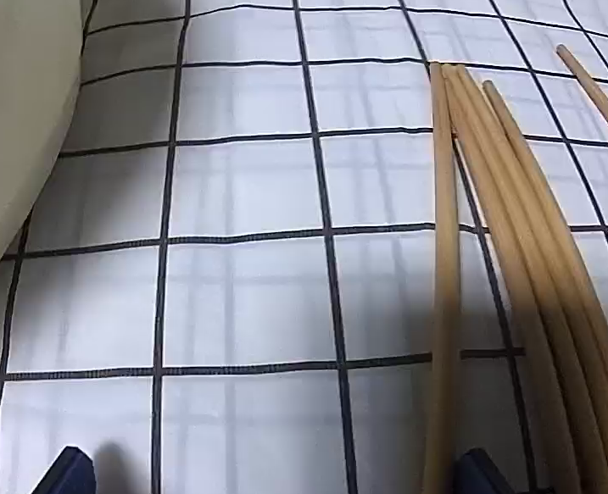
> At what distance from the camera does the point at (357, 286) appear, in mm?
~140 mm.
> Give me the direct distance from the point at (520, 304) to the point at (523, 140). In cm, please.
~6.4 cm.
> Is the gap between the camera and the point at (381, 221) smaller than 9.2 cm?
No.
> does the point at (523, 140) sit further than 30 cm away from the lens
No.
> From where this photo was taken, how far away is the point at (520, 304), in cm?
~13.6 cm.
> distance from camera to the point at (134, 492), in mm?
~109 mm.
